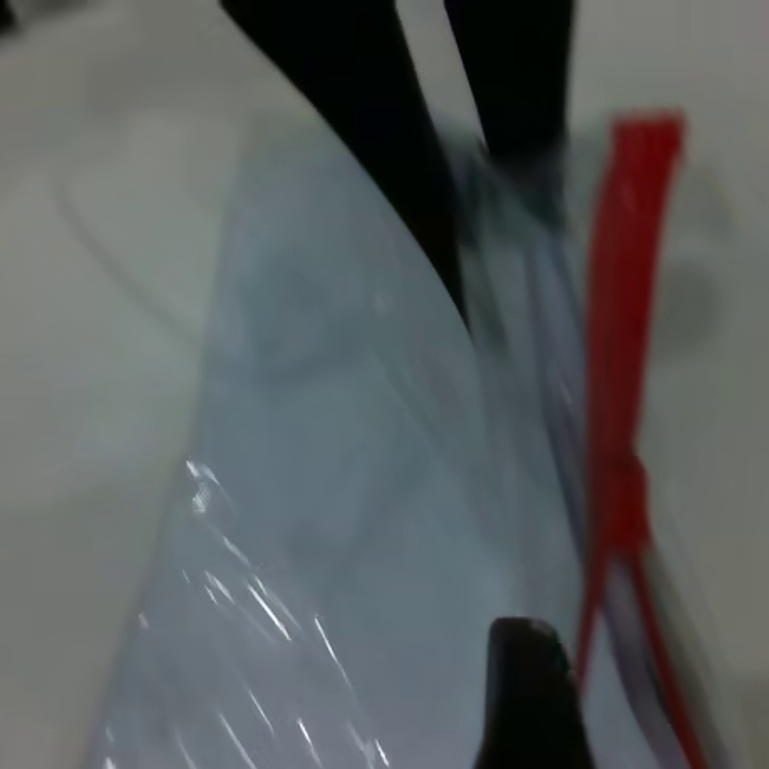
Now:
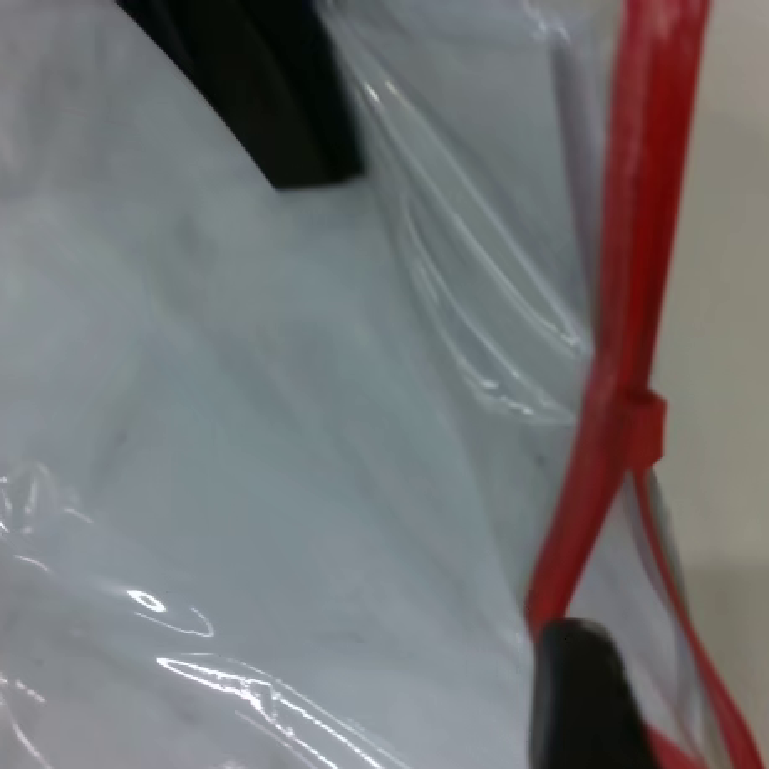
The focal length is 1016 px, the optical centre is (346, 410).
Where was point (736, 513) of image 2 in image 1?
out of view
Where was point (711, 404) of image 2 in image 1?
out of view
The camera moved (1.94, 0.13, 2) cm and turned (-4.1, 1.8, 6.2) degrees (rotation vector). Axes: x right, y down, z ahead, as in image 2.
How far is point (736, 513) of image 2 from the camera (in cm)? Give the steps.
Same point in image 1: out of view, so can't triangulate
Estimated depth ≈ 27.1 cm
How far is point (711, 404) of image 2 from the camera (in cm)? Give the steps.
Same point in image 1: out of view, so can't triangulate
Estimated depth ≈ 27.8 cm
